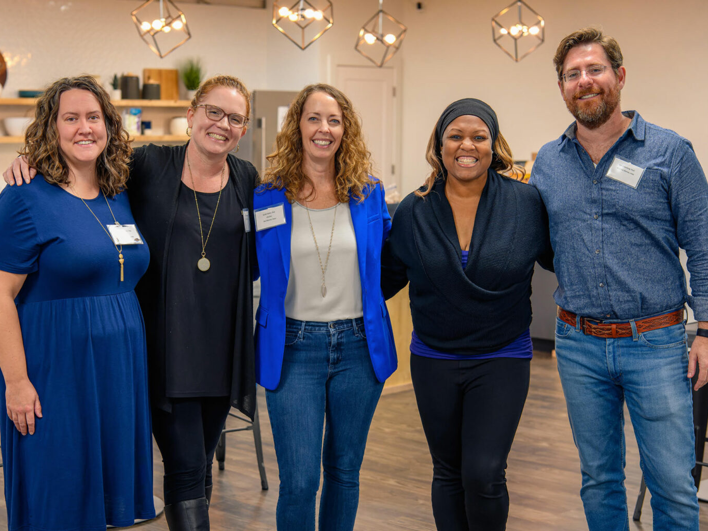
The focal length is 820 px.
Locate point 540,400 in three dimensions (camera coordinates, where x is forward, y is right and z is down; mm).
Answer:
(5074, 1159, 838)

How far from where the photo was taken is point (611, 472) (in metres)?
2.34

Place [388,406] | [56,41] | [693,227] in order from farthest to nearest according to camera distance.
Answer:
[56,41]
[388,406]
[693,227]

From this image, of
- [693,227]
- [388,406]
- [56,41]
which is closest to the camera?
[693,227]

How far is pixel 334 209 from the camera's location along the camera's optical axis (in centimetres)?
241

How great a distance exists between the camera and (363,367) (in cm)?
239

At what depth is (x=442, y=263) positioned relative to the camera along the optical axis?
2301mm

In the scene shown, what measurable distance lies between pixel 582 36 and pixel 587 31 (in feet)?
0.06

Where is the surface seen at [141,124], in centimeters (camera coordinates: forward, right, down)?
(934, -243, -161)

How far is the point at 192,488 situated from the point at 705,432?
2.13m

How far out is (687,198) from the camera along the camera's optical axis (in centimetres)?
220

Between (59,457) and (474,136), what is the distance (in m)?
1.45

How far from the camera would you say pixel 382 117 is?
10789 millimetres

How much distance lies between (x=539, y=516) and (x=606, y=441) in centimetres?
110

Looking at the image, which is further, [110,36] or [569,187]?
[110,36]

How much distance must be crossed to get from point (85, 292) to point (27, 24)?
24.0 feet

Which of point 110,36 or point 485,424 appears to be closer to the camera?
point 485,424

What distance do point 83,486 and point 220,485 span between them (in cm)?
148

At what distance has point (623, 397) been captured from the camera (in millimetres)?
2361

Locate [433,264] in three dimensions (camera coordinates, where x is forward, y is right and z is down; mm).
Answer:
(2314, 226, -4)

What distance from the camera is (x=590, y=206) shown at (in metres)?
2.28

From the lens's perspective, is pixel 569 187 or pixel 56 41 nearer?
pixel 569 187

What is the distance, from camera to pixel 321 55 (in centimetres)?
990
